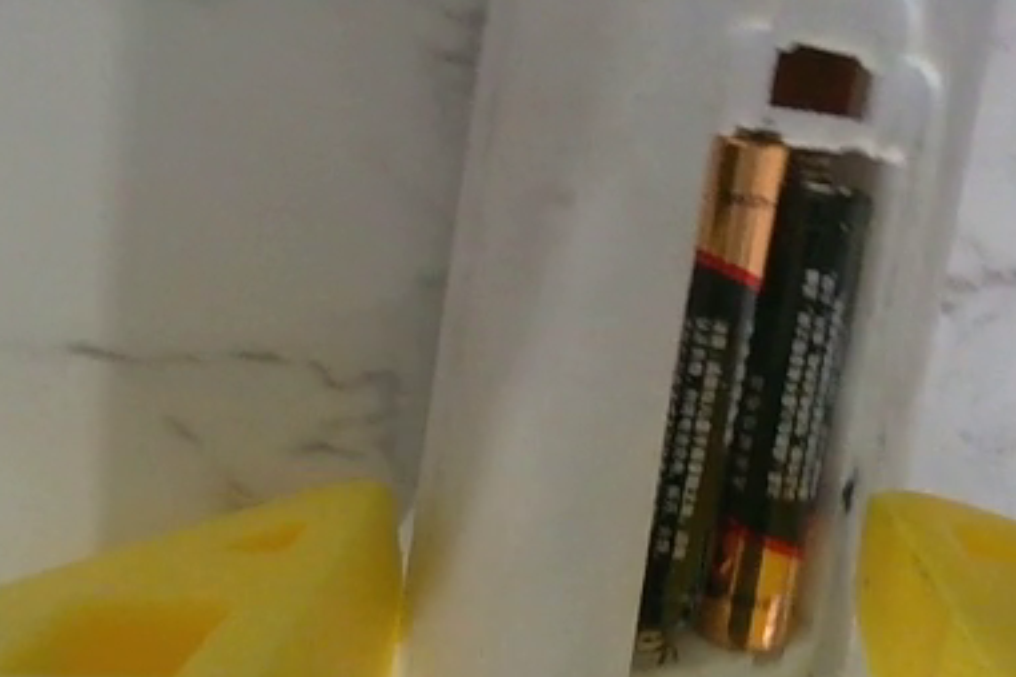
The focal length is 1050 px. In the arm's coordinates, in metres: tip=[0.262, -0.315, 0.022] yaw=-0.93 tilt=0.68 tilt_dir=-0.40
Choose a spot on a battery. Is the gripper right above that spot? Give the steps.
Battery: pixel (748, 166)
Going straight down, the gripper lands at: (633, 541)
Error right in the picture ≈ 0.011 m
Error up in the picture ≈ 0.034 m
Picture right, in the arm's axes = (cos(yaw), sin(yaw)) = (cos(-0.93), sin(-0.93)) = (0.598, -0.802)
Picture up, in the arm's axes = (-sin(yaw), cos(yaw)) = (0.802, 0.598)
Move = error right × picture right + error up × picture up = 0.011 × (0.598, -0.802) + 0.034 × (0.802, 0.598) = (0.034, 0.012) m
Target = tip + move = (0.262, -0.315) + (0.034, 0.012) = (0.296, -0.303) m
Length of the move = √(0.034² + 0.012²) = 0.036 m
Lined up (within 0.02 m)? 0.036 ≥ 0.02, so no
